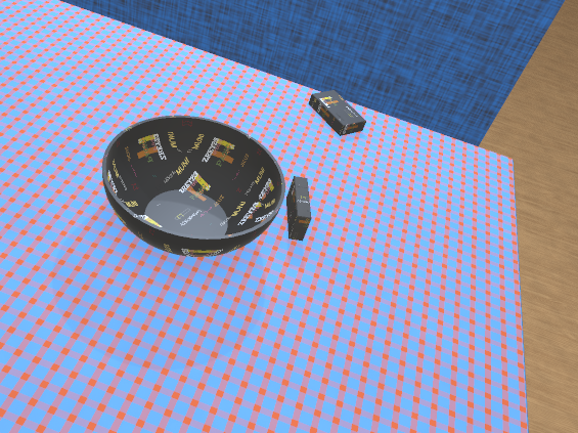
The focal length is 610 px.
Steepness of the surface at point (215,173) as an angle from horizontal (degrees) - 45°
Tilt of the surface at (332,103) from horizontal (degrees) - 0°
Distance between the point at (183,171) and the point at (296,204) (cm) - 13 cm
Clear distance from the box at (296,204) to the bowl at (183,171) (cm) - 3 cm
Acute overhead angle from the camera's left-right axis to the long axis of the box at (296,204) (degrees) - 87°
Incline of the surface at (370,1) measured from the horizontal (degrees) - 90°
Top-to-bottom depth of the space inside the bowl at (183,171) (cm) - 7 cm
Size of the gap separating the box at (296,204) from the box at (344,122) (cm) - 15 cm
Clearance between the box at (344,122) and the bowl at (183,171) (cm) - 19 cm
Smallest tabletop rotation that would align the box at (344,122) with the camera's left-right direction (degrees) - 56°
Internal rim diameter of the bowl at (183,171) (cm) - 17 cm
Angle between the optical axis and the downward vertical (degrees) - 48°
